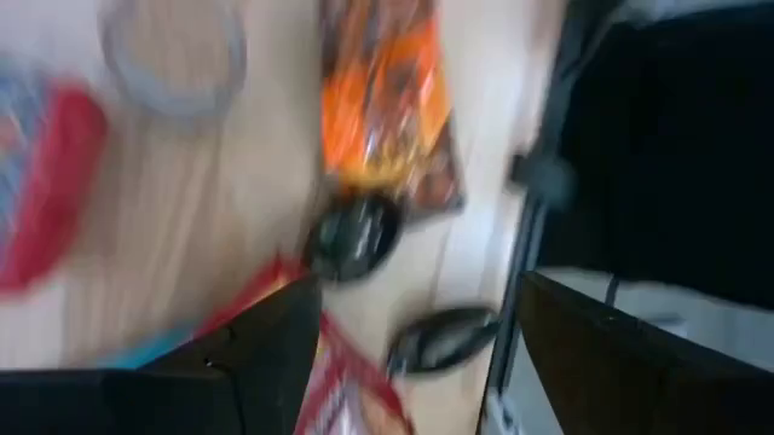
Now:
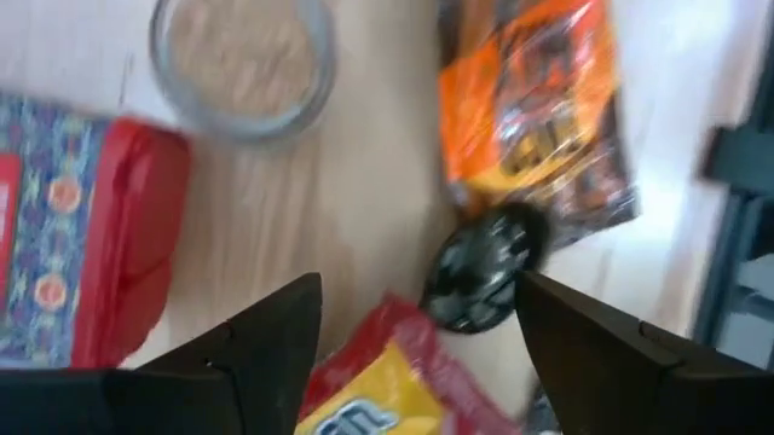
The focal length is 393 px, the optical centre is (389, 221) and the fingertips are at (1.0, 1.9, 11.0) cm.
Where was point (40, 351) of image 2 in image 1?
out of view
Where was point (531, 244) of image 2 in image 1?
[388, 226]
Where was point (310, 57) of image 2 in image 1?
[224, 58]
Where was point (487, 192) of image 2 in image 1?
[357, 181]
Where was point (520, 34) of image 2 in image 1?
[382, 59]
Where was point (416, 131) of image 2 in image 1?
[304, 126]
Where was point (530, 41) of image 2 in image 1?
[389, 67]
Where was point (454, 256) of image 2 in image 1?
[329, 227]
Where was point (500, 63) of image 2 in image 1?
[368, 80]
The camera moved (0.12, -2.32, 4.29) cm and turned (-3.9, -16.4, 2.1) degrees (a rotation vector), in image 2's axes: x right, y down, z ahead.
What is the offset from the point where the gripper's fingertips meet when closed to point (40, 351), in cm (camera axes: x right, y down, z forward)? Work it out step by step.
Match in image 1: out of view, so can't triangulate
Estimated depth ≈ 9.1 cm
Right of the camera = (x - centre x) * depth / focal length = (40 - 389) * 9.1 / 393 = -8.1 cm
Down from the camera = (y - centre y) * depth / focal length = (351 - 221) * 9.1 / 393 = 3.0 cm
Offset = (right, down, depth) - fingertips = (-8.1, 3.0, 9.1) - (1.0, 1.9, 11.0) = (-9.1, 1.1, -1.9) cm
Would closing now pinch that exact spot? no
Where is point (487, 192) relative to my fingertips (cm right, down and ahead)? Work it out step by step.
Match in image 1: (357, 181)
Lens distortion: small
With the camera's turn undone = (357, 181) rotated by (3.9, 16.4, -2.1) degrees = (469, 152)
Disparity in y = 152 - 192 = -40 px
Pixels from centre = 152 - 221 = -69 px
Depth = (focal length * move down - pixels from centre * move ahead) / disparity = (393 * (-2.32) - (-69) * 4.29) / (-40) = (-911.76 - (-296.01)) / (-40) = -615.75 / (-40) = 15.4 cm
Right of the camera = (x - centre x) * depth / focal length = (487 - 389) * 15.4 / 393 = 3.8 cm
Down from the camera = (y - centre y) * depth / focal length = (192 - 221) * 15.4 / 393 = -1.1 cm
Offset = (right, down, depth) - fingertips = (3.8, -1.1, 15.4) - (1.0, 1.9, 11.0) = (2.8, -3.0, 4.4) cm
Would closing now pinch that exact spot? no
